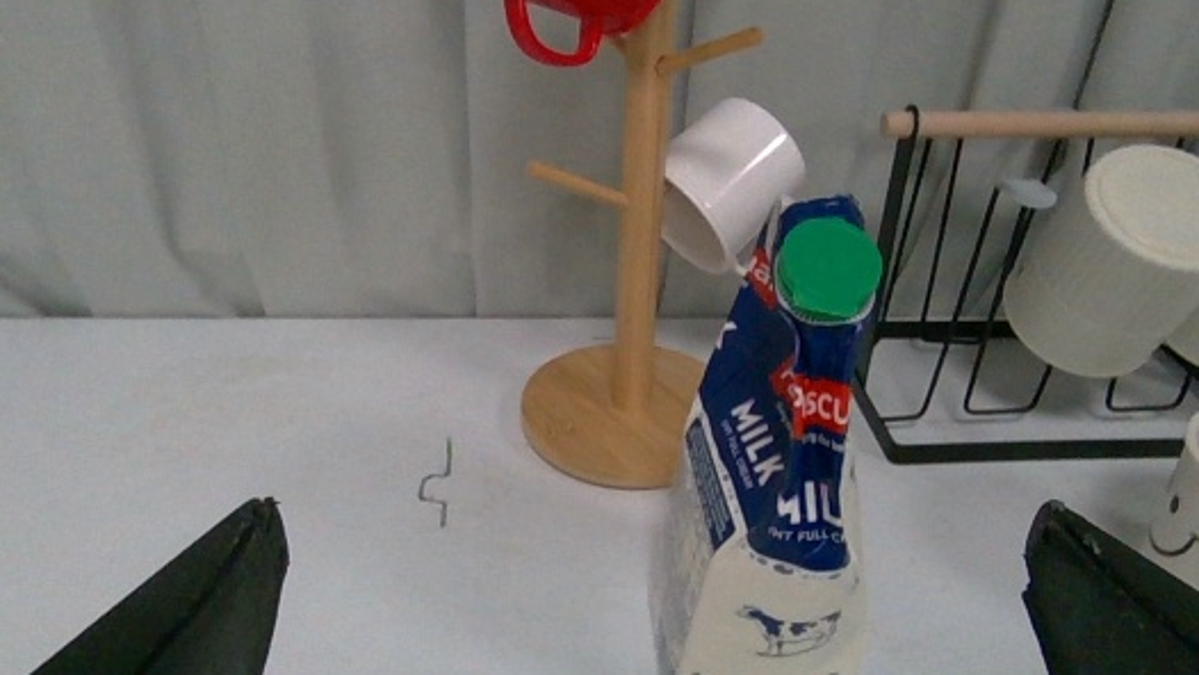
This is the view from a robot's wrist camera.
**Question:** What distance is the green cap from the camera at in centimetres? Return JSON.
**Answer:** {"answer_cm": 26.5}

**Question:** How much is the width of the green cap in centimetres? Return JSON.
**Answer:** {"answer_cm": 2.9}

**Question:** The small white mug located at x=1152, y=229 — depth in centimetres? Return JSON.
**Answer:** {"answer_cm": 40.8}

